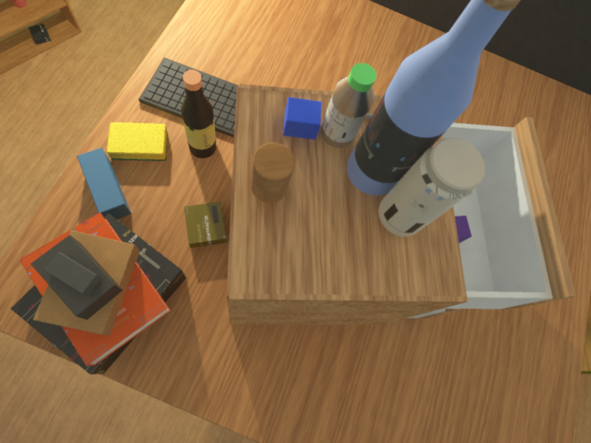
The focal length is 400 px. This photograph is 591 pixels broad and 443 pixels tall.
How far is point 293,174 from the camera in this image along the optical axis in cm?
53.8

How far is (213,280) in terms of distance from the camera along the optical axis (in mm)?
795

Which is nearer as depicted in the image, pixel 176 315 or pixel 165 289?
pixel 165 289

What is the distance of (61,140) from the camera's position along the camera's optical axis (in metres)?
1.780

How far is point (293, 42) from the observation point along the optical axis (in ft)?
3.357

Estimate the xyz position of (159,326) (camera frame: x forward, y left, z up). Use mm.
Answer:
(753, 257, -198)

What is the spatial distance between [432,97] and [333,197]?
206 mm

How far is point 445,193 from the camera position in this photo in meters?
0.402

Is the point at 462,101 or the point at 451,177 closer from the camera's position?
the point at 462,101

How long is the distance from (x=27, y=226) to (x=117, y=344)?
1.089ft

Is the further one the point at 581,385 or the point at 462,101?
the point at 581,385

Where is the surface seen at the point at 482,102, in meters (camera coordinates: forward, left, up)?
(1.044, -0.487, 0.310)

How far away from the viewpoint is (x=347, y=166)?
54.8cm

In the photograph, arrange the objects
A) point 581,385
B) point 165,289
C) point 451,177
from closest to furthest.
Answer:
point 451,177, point 165,289, point 581,385

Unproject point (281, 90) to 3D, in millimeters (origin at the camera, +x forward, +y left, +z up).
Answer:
(579, 20, 190)

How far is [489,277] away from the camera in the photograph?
69.7cm

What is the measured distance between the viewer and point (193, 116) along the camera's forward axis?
73.9cm

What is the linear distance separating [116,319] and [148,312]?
0.050 metres

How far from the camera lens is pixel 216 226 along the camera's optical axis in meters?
0.802

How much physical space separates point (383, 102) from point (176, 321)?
0.564 metres

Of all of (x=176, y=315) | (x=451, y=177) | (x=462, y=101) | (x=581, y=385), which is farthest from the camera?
(x=581, y=385)

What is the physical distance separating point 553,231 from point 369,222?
27.8cm

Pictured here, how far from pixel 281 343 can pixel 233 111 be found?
518 mm
